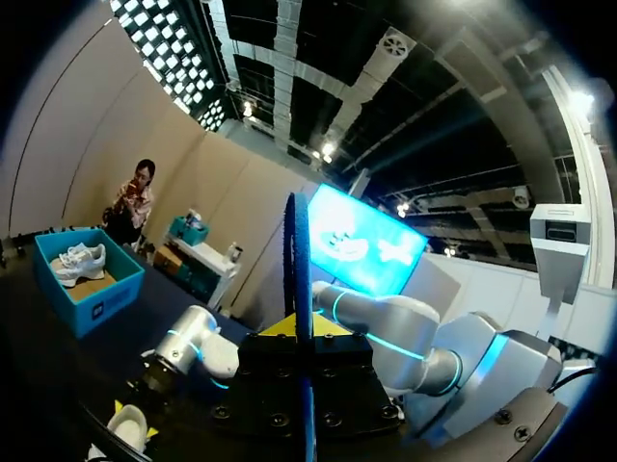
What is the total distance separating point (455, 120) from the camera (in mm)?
3061

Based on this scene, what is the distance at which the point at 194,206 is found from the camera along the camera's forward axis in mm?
2138

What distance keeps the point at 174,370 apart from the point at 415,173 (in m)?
6.756

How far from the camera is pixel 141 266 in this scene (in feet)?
2.482

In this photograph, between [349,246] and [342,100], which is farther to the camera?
[342,100]

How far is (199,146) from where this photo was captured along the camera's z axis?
221.6 centimetres

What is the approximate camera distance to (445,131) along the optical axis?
346.7 centimetres

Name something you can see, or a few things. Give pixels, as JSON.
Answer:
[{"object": "insole", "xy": [301, 261]}]

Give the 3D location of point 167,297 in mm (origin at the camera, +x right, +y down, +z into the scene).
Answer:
(-616, 276, 719)

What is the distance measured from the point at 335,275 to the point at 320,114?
562.6cm

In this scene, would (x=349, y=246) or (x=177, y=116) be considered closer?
(x=349, y=246)

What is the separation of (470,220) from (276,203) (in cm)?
676.5

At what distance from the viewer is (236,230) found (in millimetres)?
2100

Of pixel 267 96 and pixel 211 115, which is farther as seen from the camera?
pixel 211 115

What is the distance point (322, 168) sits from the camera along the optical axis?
807.9cm

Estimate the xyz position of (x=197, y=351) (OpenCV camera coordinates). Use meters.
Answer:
(-0.256, 0.272, 0.371)

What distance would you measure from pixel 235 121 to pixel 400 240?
29.967ft

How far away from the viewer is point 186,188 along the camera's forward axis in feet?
7.075
